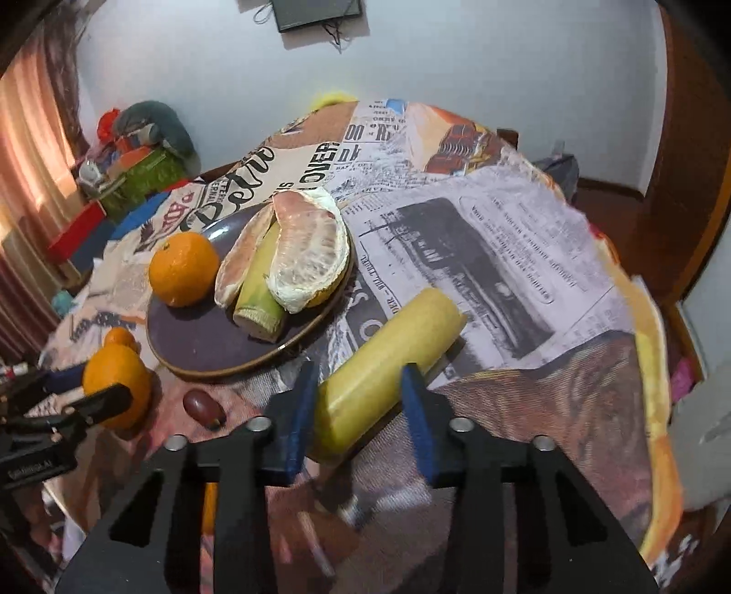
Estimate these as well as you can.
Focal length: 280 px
pixel [544, 178] depth estimate (meters) = 0.388
pixel [527, 342] camera range (meters) = 0.163
pixel [438, 380] depth estimate (meters) = 0.145
pixel [275, 357] z distance from camera (meters) = 0.169
pixel [284, 144] camera depth (meters) = 0.485
